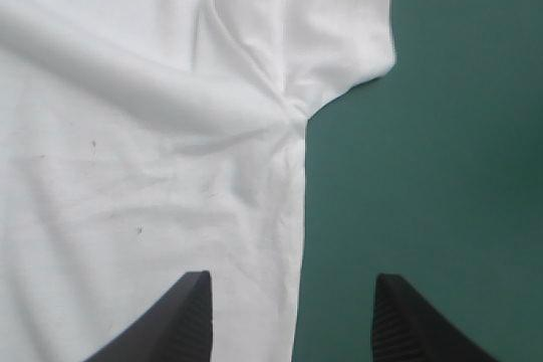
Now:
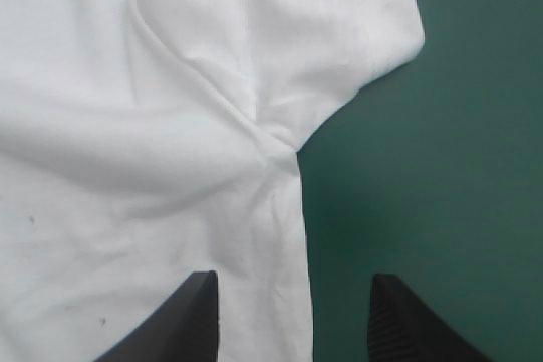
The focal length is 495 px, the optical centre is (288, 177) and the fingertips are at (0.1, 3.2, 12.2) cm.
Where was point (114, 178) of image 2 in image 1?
[168, 120]
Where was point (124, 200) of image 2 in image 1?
[172, 138]
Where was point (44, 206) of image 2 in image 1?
[106, 134]
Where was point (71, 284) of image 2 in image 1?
[118, 197]
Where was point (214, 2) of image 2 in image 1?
[268, 13]
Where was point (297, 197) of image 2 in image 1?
[302, 153]
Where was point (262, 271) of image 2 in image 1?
[271, 204]
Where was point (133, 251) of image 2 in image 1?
[174, 178]
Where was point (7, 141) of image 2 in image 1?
[86, 80]
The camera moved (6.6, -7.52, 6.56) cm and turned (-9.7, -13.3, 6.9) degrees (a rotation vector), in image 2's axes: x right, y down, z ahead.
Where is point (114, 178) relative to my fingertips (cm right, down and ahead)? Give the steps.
Match in image 1: (168, 120)
Lens distortion: small
Corrected for the turn = (168, 120) rotated by (9.7, 13.3, -6.9) degrees = (272, 44)
Parallax in x = 272 - 114 = 158 px
Pixels from centre = 272 - 288 = -16 px
Depth = (focal length * move right - pixels from centre * move ahead) / parallax = (495 * 6.6 - (-16) * 6.56) / 158 = (3267 - (-104.96)) / 158 = 3371.96 / 158 = 21.3 cm
Right of the camera = (x - centre x) * depth / focal length = (114 - 288) * 21.3 / 495 = -7.5 cm
Down from the camera = (y - centre y) * depth / focal length = (178 - 177) * 21.3 / 495 = 0.0 cm
From the fingertips = (right, down, depth) - fingertips = (-7.5, 0.0, 21.3) - (0.1, 3.2, 12.2) = (-7.6, -3.2, 9.1) cm
Would closing now pinch that exact spot? no
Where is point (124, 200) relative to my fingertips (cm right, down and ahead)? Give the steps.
Match in image 1: (172, 138)
Lens distortion: small
Corrected for the turn = (172, 138) rotated by (9.7, 13.3, -6.9) degrees = (279, 61)
Parallax in x = 279 - 124 = 155 px
Pixels from centre = 279 - 288 = -9 px
Depth = (focal length * move right - pixels from centre * move ahead) / parallax = (495 * 6.6 - (-9) * 6.56) / 155 = (3267 - (-59.04)) / 155 = 3326.04 / 155 = 21.5 cm
Right of the camera = (x - centre x) * depth / focal length = (124 - 288) * 21.5 / 495 = -7.1 cm
Down from the camera = (y - centre y) * depth / focal length = (200 - 177) * 21.5 / 495 = 1.0 cm
From the fingertips = (right, down, depth) - fingertips = (-7.1, 1.0, 21.5) - (0.1, 3.2, 12.2) = (-7.2, -2.2, 9.3) cm
Would closing now pinch that exact spot? no
